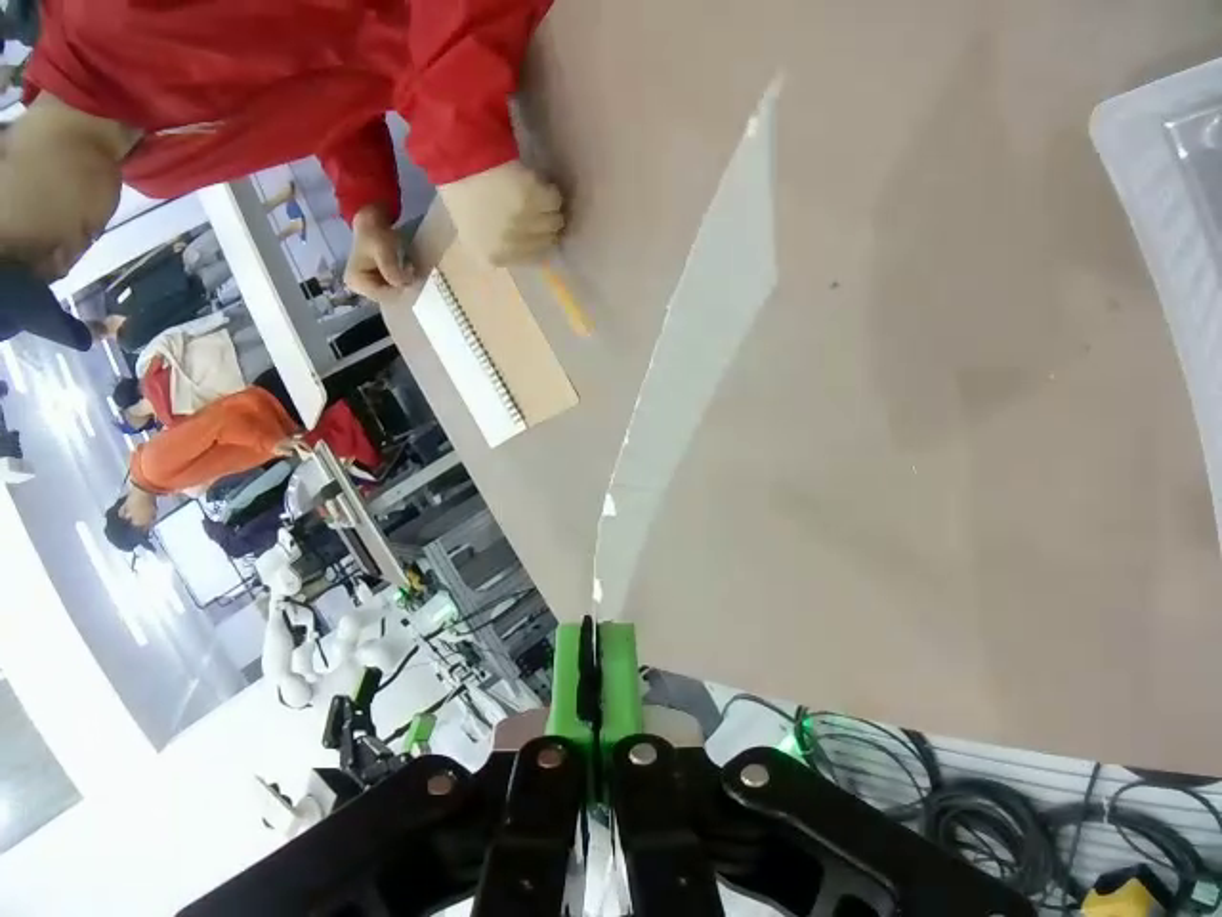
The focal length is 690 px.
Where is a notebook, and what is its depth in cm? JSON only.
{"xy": [506, 373], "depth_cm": 73.6}
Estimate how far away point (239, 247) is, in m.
1.810
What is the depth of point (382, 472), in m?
3.753
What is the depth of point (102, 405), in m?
5.219
